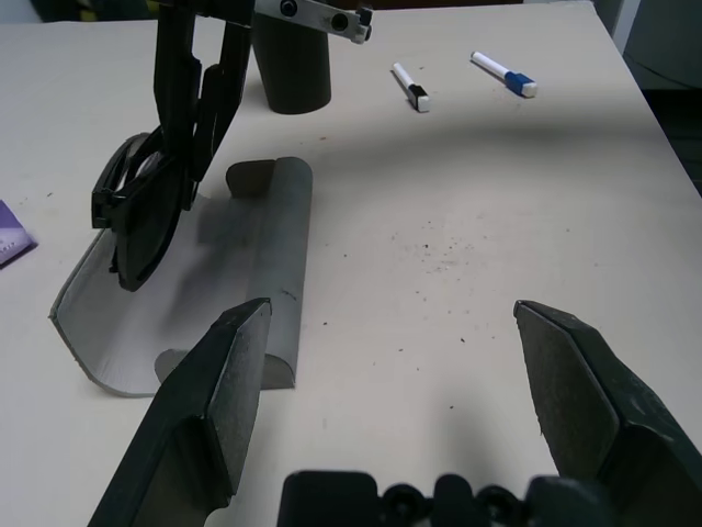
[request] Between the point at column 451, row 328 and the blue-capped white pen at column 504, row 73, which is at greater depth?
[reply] Comparing the point at column 451, row 328 with the blue-capped white pen at column 504, row 73, the object at greater depth is the blue-capped white pen at column 504, row 73.
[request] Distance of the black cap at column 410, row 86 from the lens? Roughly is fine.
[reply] Measured from the camera, the black cap at column 410, row 86 is 38 centimeters away.
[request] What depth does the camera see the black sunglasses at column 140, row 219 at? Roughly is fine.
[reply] The estimated depth of the black sunglasses at column 140, row 219 from the camera is 16 centimeters.
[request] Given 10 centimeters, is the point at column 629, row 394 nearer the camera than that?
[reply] Yes.
